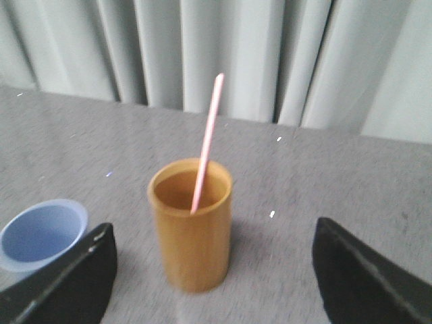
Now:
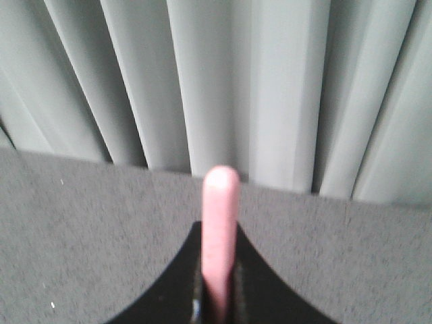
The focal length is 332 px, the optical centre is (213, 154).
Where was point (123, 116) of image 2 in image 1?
[133, 63]
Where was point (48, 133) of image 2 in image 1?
[72, 75]
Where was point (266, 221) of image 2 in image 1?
[238, 137]
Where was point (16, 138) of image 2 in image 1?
[42, 82]
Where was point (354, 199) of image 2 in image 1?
[301, 126]
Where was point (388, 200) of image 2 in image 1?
[324, 126]
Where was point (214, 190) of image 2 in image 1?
moved
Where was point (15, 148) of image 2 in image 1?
[40, 89]
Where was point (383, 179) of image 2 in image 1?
[320, 108]
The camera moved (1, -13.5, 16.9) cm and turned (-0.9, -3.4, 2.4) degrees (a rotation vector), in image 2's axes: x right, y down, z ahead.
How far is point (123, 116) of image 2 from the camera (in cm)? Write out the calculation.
Match in image 1: (133, 63)
Lens distortion: small
Corrected for the turn = (133, 63) rotated by (0.9, 3.4, -2.4) degrees = (149, 62)
Disparity in y = 62 - 116 = -54 px
Pixels from centre = 62 - 154 = -92 px
Depth = (focal length * move down - pixels from centre * move ahead) / disparity = (332 * (-13.5) - (-92) * 16.9) / (-54) = (-4482 - (-1554.8)) / (-54) = -2927.2 / (-54) = 54.2 cm
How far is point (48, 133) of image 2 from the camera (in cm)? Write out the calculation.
Match in image 1: (72, 75)
Lens distortion: small
Corrected for the turn = (72, 75) rotated by (0.9, 3.4, -2.4) degrees = (91, 77)
Disparity in y = 77 - 133 = -56 px
Pixels from centre = 77 - 154 = -77 px
Depth = (focal length * move down - pixels from centre * move ahead) / disparity = (332 * (-13.5) - (-77) * 16.9) / (-56) = (-4482 - (-1301.3)) / (-56) = -3180.7 / (-56) = 56.8 cm
